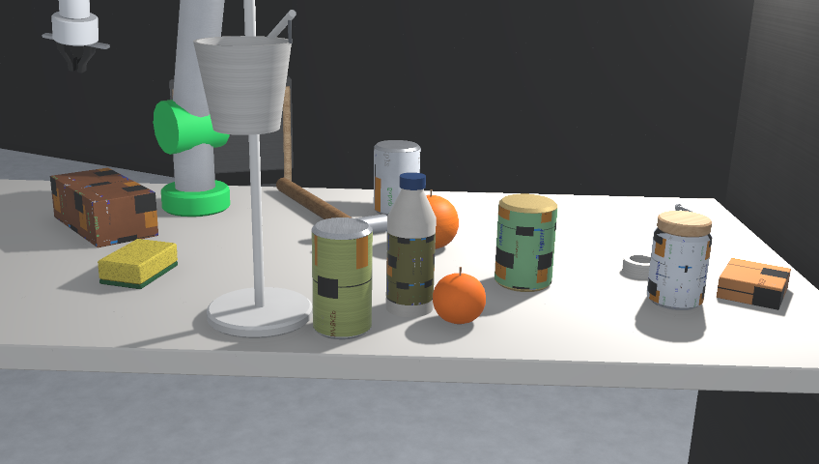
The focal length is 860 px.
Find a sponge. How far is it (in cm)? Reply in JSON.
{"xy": [137, 263], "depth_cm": 106.4}
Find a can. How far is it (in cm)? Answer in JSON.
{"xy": [390, 168], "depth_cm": 135.2}
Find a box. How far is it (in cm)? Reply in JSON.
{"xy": [753, 283], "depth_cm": 105.7}
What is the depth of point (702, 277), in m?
1.032
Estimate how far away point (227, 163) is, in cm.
309.2
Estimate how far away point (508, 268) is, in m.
1.083
